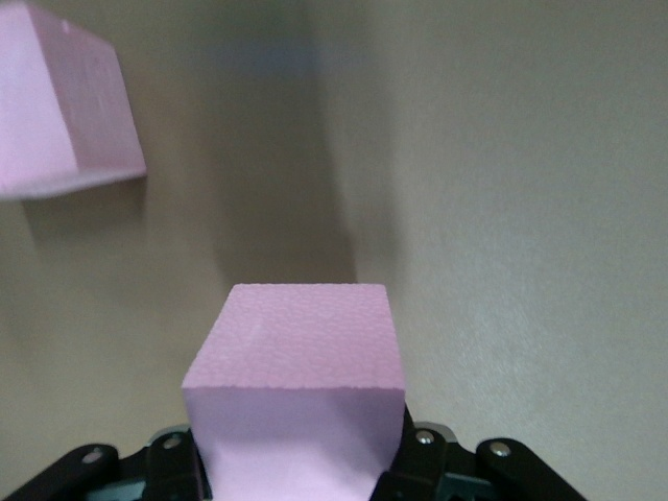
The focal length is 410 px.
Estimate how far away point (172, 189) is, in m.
0.210
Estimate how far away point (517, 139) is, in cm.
18.6
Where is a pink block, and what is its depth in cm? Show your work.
Position in the image: (293, 383)
Edges: (184, 392), (404, 392)
Apparent size = 404 - 184 = 220 px
Actual size ≈ 5.6 cm
Distance from the camera = focal length * actual size / apparent size = 410 * 5.6 / 220 = 10.4 cm
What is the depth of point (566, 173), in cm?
18.6
